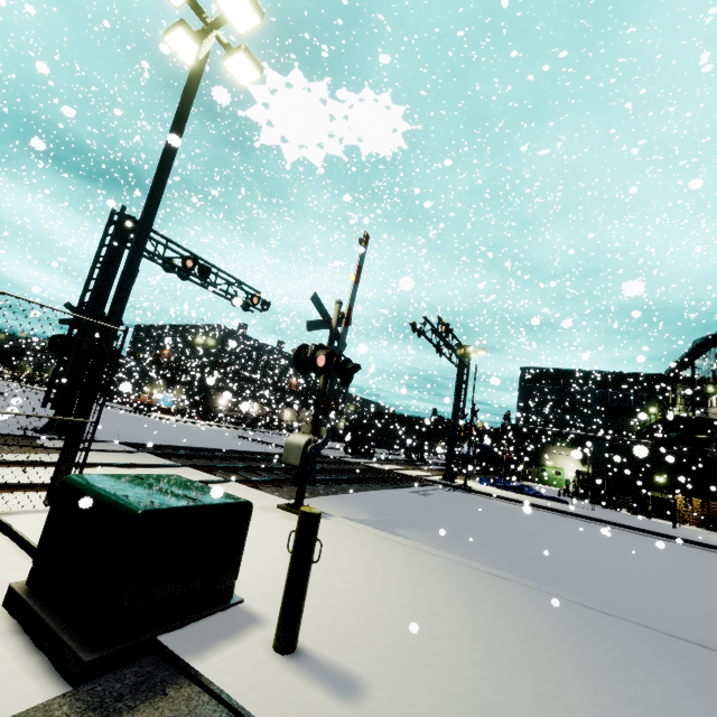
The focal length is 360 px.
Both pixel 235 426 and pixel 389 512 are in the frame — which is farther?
pixel 235 426

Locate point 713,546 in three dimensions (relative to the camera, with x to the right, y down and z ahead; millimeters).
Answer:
(15632, 8273, 15805)

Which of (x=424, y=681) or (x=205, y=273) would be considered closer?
(x=424, y=681)

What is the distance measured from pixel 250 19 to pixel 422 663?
35.6 feet

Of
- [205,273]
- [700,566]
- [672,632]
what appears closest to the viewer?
[672,632]

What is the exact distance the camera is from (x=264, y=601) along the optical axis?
12.8 feet

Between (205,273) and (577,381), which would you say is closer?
(205,273)

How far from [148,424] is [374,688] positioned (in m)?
31.5

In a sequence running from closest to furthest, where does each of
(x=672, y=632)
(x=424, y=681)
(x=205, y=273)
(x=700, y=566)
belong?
(x=424, y=681) → (x=672, y=632) → (x=700, y=566) → (x=205, y=273)

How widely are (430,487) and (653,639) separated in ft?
52.5

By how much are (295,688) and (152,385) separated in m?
62.4

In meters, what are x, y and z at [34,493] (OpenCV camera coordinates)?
(-5.51, 2.29, 6.09)

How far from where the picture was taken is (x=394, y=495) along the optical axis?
15.0 m

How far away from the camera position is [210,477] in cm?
1009

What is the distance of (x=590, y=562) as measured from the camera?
954 cm

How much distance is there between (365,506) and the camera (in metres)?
11.5

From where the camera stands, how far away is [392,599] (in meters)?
4.49

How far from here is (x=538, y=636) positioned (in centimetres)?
423

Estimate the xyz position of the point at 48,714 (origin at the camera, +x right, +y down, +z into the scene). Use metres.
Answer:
(-1.93, 2.22, 2.24)

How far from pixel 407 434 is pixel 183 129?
45.3 metres

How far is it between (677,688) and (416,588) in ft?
9.17

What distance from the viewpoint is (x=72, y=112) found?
17.7 feet

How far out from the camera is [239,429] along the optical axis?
46.4m
